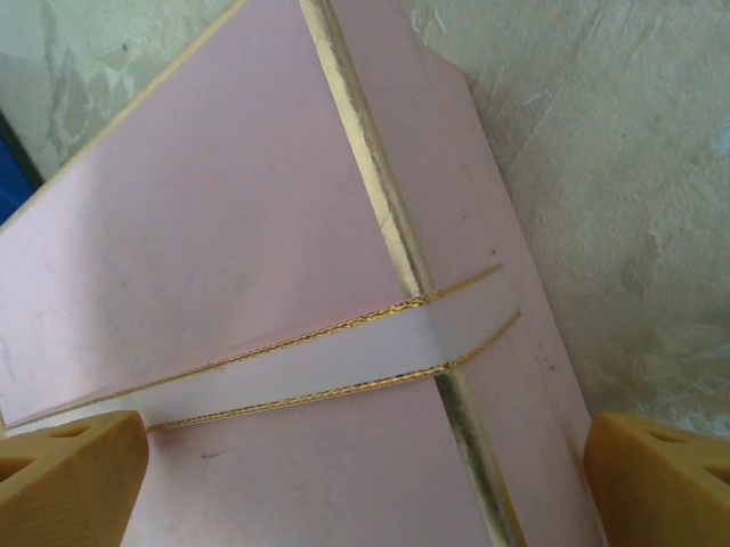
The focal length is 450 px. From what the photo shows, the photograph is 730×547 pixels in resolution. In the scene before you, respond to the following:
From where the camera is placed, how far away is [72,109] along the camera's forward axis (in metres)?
0.21

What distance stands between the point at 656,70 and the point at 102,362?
14.4 centimetres

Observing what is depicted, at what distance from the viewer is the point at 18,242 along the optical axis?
0.12 m

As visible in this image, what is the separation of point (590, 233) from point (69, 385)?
0.457ft

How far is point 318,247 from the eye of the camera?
71mm

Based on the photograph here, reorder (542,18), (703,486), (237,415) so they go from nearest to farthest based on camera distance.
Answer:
(703,486) → (237,415) → (542,18)

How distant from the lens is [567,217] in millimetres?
111

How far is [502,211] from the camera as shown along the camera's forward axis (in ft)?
0.35

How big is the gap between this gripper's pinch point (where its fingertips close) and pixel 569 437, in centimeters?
4.3

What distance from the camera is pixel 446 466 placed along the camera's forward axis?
64 millimetres

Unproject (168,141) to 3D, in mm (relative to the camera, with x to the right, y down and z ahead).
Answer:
(-37, -24, 85)

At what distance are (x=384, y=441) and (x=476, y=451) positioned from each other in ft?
0.05

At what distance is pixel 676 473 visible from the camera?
6.7 centimetres

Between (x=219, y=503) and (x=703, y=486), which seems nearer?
(x=703, y=486)

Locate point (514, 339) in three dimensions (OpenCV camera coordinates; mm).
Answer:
(29, 13, 85)

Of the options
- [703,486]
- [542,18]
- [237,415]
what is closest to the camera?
[703,486]

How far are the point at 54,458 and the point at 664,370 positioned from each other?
12.5 centimetres

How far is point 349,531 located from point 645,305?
0.08 m

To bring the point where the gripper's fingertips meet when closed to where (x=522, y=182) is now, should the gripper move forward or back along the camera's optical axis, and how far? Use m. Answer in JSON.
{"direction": "forward", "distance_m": 0.021}

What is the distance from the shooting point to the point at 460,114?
0.10m

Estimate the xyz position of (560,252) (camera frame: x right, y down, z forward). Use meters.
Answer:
(0.050, -0.005, 0.113)

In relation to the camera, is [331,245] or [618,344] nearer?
[331,245]

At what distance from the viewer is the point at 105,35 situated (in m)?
0.19

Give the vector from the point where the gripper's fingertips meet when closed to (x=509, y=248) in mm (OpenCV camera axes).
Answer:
(33, -39, 8)

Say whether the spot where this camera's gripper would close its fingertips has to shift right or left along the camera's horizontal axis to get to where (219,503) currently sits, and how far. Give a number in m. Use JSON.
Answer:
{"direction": "left", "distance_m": 0.030}

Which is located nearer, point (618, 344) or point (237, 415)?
point (237, 415)

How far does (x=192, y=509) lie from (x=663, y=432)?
96 mm
